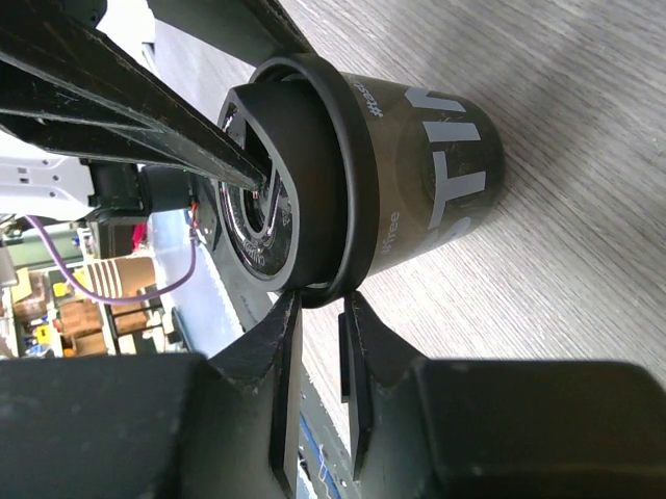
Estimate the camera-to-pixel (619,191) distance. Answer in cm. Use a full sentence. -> Pixel (619,191) lies at roughly 14.1 cm from the camera.
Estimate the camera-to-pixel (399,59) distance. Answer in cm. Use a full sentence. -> Pixel (399,59) lies at roughly 21.4 cm from the camera.
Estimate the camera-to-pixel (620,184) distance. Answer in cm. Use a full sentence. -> Pixel (620,184) lies at roughly 14.0 cm from the camera.
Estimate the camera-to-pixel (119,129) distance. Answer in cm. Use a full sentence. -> Pixel (119,129) lies at roughly 13.4 cm from the camera.
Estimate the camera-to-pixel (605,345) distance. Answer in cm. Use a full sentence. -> Pixel (605,345) lies at roughly 15.5 cm from the camera.
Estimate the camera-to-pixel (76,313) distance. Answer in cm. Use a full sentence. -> Pixel (76,313) lies at roughly 336.8 cm from the camera.
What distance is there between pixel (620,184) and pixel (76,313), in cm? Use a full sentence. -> The segment joining pixel (620,184) and pixel (76,313) has a length of 397.6 cm.
